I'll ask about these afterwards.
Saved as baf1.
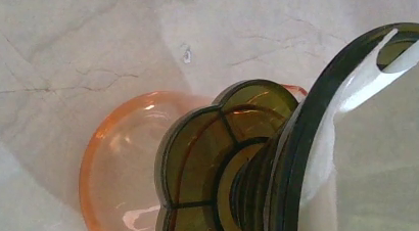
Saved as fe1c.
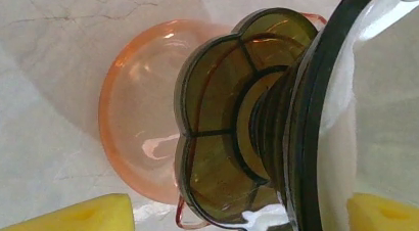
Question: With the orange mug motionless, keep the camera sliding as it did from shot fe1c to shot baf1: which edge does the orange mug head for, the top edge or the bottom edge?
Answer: the bottom edge

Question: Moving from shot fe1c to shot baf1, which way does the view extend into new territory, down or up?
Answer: up

